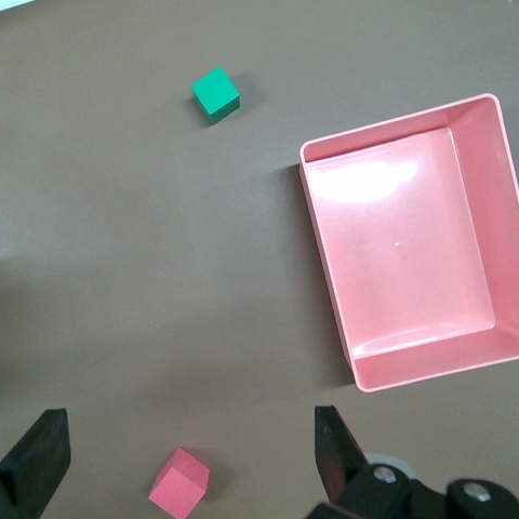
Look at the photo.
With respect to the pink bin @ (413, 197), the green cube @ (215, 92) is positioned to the left in the frame.
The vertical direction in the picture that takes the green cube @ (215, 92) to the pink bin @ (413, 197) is down.
